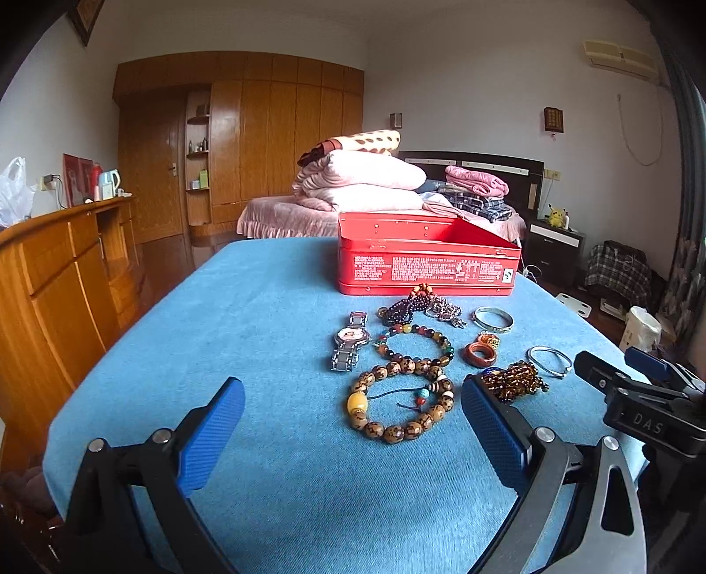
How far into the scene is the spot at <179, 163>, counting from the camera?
Roughly 2761 millimetres from the viewpoint.
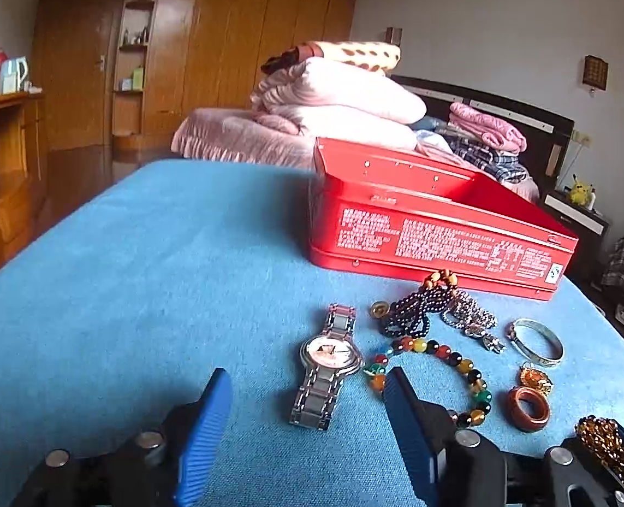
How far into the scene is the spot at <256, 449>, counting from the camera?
Roughly 111 millimetres from the viewpoint.
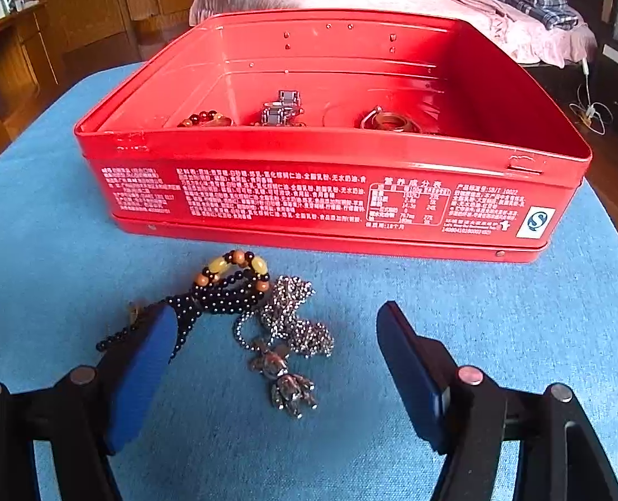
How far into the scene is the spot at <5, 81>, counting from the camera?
Roughly 1086 millimetres from the viewpoint.
